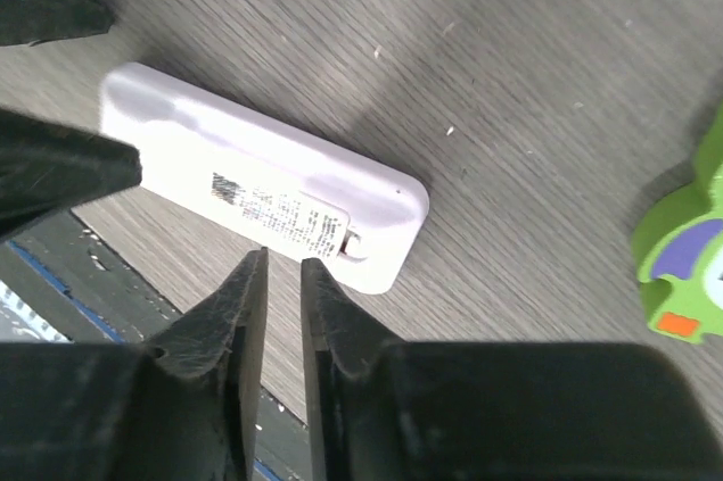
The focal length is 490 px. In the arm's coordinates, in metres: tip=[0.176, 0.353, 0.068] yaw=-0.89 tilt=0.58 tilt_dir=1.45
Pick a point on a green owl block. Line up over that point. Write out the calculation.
Green owl block: pixel (703, 233)
Going straight down, the gripper lands at: (316, 225)
Offset right in the image ≈ 0.107 m
Offset up in the image ≈ 0.020 m
Image right, in the arm's axes = (cos(yaw), sin(yaw)) = (cos(-0.89), sin(-0.89)) = (0.629, -0.777)
Image up, in the arm's axes = (-sin(yaw), cos(yaw)) = (0.777, 0.629)
Move = offset right × image right + offset up × image up = 0.107 × (0.629, -0.777) + 0.020 × (0.777, 0.629) = (0.083, -0.071) m
Goal = tip + move = (0.176, 0.353) + (0.083, -0.071) = (0.259, 0.282) m
Distance to move = √(0.083² + (-0.071)²) = 0.109 m
Lined up before moving (within 0.02 m)? 0.109 ≥ 0.02, so no
